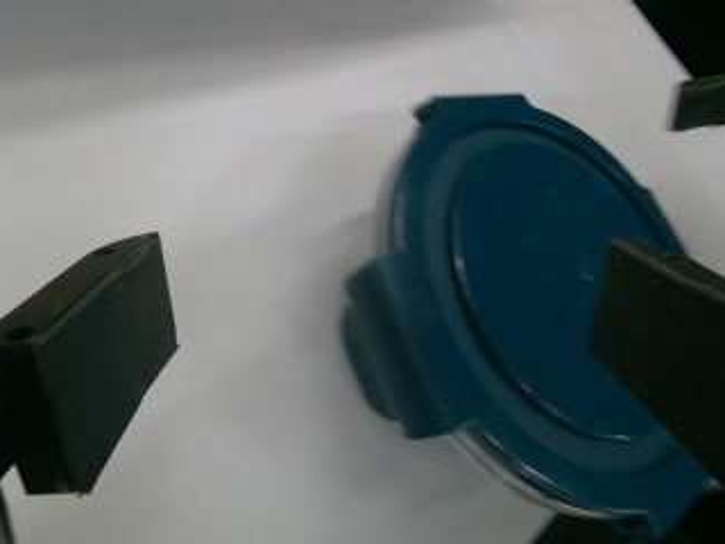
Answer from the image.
Locate the lid with one point.
Answer:
(526, 295)
the depth at the spot at (678, 359)? [mm]
Answer:
Close to 80 mm.
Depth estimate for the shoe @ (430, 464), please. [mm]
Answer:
I can't answer that: there isn't a shoe in the photo.
Going by depth from the camera, is the spot at (454, 413) the nearer one relative to the spot at (658, 307)? Return a boolean.
Answer:
false
